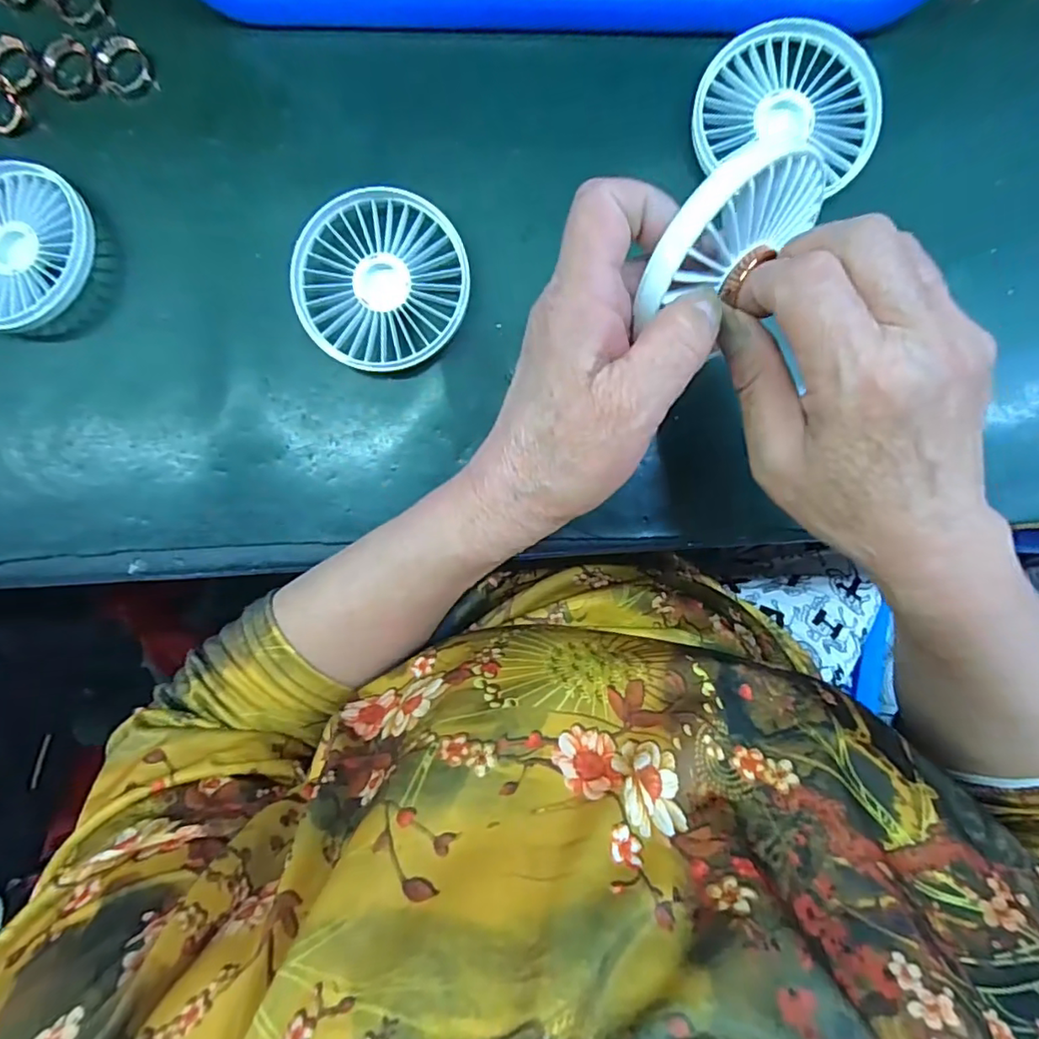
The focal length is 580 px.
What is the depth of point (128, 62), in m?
0.304
